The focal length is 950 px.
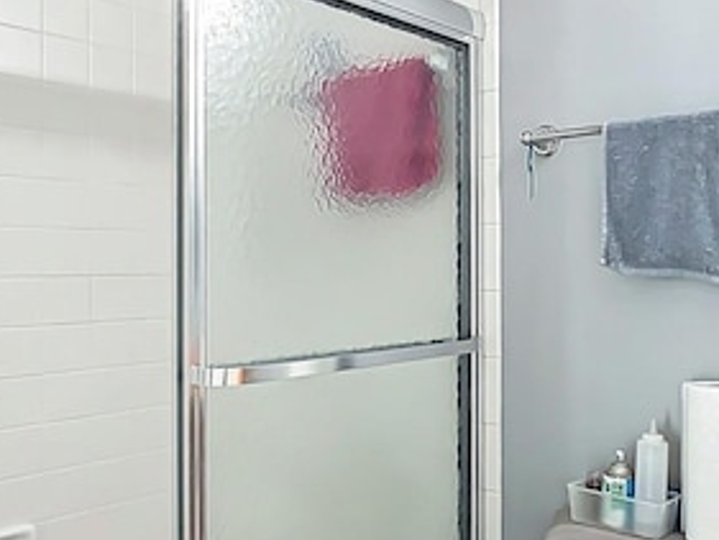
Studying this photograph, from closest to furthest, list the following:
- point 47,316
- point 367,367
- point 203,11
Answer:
1. point 203,11
2. point 367,367
3. point 47,316

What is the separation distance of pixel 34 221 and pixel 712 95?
1.38m

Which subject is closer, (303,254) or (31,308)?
(303,254)

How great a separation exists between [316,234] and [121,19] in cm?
89

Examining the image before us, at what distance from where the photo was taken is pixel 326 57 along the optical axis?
166 cm

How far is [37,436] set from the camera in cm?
205

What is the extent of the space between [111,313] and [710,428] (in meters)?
1.31

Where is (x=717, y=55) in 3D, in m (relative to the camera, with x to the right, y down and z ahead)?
(0.63, -0.38, 1.59)

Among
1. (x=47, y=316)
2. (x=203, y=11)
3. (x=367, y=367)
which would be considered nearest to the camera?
(x=203, y=11)

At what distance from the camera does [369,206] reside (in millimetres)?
1768

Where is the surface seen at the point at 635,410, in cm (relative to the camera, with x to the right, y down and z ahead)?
(51, 26, 172)

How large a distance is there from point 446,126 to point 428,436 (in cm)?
63

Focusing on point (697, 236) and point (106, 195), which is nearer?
point (697, 236)

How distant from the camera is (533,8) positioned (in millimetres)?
1869

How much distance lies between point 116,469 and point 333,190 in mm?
891

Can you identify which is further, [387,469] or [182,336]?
[387,469]

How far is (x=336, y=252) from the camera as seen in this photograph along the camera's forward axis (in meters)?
1.69

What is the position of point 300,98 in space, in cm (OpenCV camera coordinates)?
(-10, -29, 161)

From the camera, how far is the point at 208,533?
4.91ft

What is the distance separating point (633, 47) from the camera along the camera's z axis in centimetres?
171

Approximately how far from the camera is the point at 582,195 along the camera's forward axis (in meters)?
1.80

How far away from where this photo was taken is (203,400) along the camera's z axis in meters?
1.46

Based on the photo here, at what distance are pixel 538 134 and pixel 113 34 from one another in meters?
1.00
